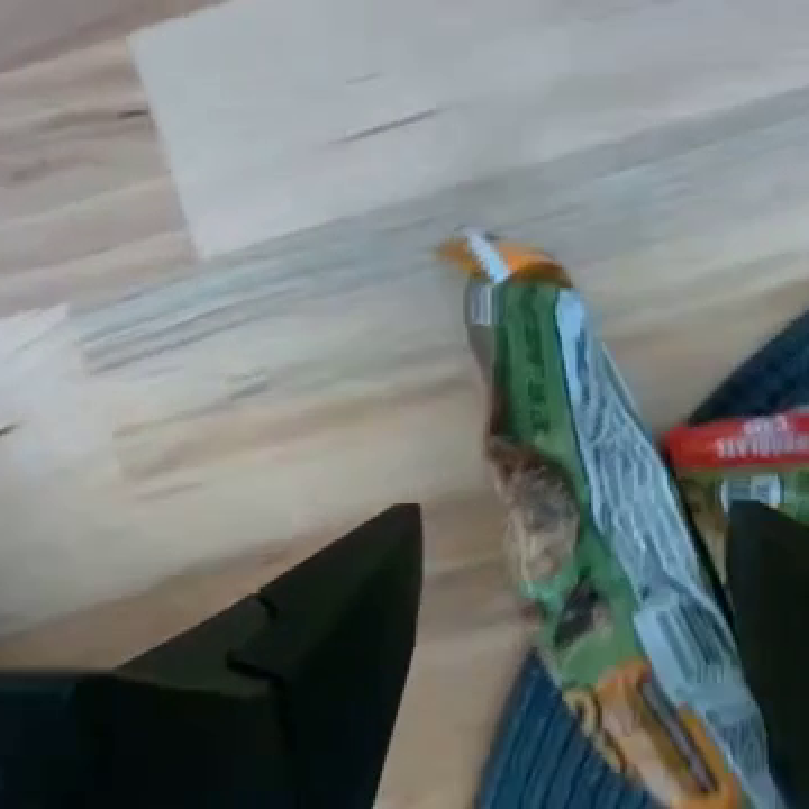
| the green-and-orange bar at pixel (x=580, y=522) from gripper fingertips | 0.017 m. |
